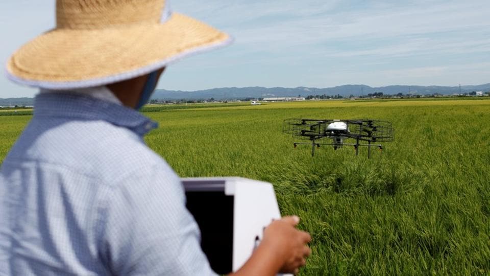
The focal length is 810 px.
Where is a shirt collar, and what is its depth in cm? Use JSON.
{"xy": [91, 110], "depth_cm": 141.2}
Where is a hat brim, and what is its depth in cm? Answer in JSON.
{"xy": [109, 52], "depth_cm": 142.1}
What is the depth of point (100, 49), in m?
1.424
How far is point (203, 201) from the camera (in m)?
1.536
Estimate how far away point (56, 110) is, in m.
1.420
